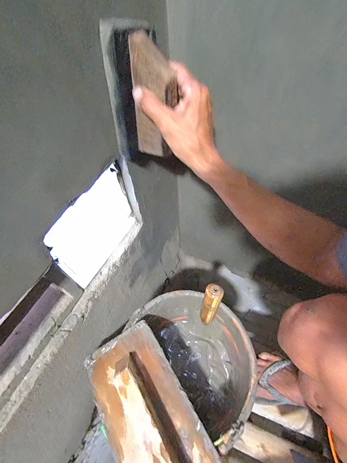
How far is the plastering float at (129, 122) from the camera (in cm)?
31.1
